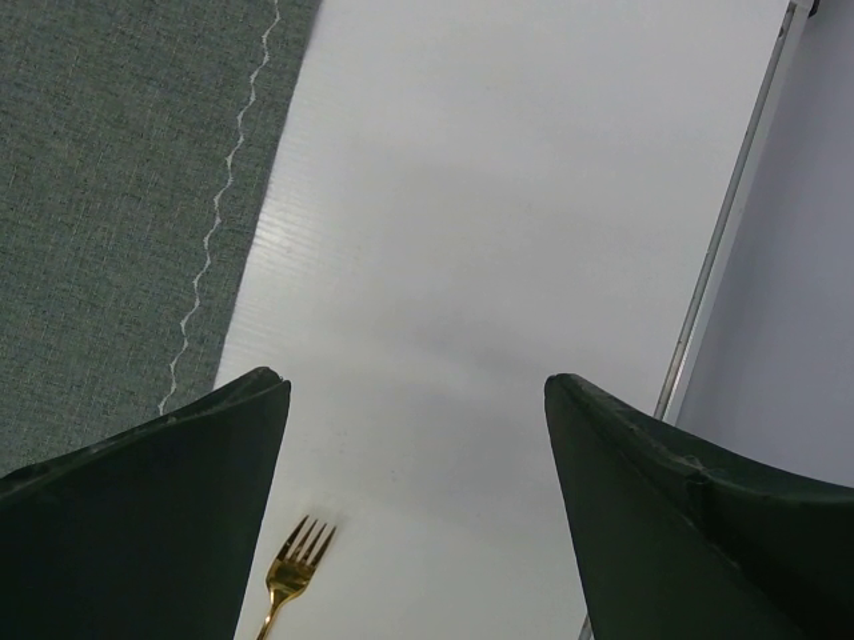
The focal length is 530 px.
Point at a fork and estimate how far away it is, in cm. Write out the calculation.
Position in the image: (296, 560)
Opposite edges: (270, 569), (305, 587)
Apparent size = sqrt((305 - 270)^2 + (587 - 569)^2) = 39 px
Actual size ≈ 2.3 cm
Depth = focal length * actual size / apparent size = 530 * 2.3 / 39 = 31.3 cm
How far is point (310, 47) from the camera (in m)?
0.279
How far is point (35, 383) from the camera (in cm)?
26.3
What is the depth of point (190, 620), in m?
0.089
